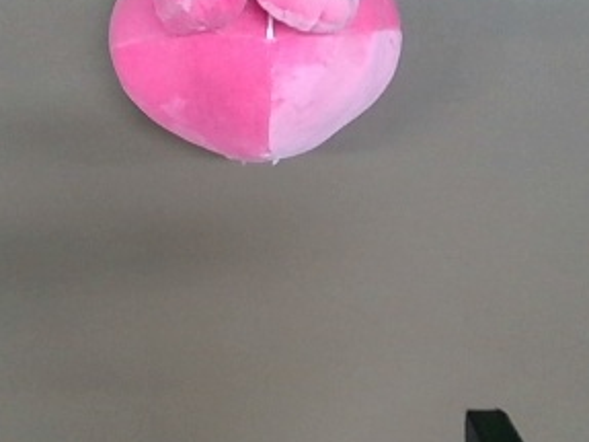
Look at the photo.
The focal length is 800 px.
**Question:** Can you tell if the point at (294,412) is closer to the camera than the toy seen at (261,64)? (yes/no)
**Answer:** no

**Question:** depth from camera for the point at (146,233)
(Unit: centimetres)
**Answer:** The depth is 62.5 centimetres.

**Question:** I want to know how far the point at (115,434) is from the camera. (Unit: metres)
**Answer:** Close to 0.673 metres.

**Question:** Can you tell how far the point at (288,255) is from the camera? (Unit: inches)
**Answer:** Roughly 24.8 inches from the viewpoint.

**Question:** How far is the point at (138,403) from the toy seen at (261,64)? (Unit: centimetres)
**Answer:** Approximately 33.6 centimetres.

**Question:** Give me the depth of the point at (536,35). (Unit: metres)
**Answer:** The camera is 0.581 metres from the point at (536,35).

